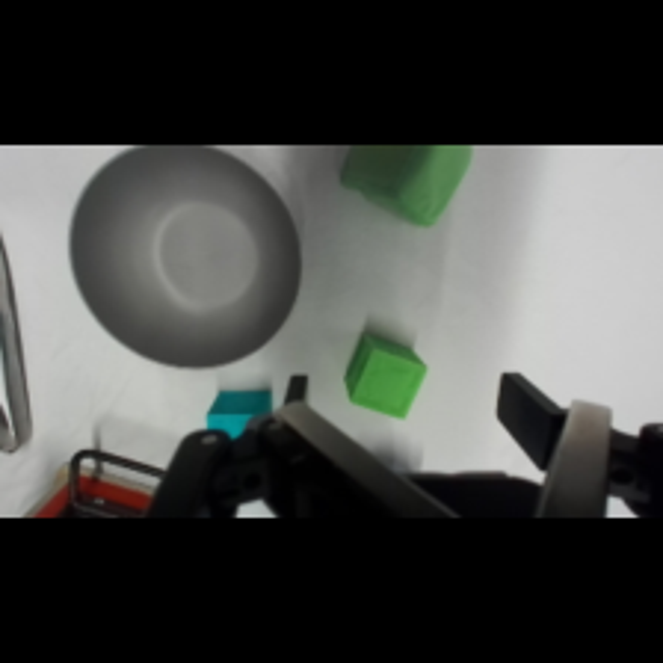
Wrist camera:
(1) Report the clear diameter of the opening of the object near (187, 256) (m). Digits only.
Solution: 0.166
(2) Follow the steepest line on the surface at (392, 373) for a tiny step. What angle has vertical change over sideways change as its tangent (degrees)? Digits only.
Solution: 1
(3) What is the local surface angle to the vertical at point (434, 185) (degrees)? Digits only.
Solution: 55
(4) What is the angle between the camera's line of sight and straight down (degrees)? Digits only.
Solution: 15
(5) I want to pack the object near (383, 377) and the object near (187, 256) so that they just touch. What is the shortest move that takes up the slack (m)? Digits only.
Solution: 0.077
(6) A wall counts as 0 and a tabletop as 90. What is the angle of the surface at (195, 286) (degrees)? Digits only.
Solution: 88
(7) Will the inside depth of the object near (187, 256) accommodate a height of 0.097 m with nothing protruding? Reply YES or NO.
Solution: NO.
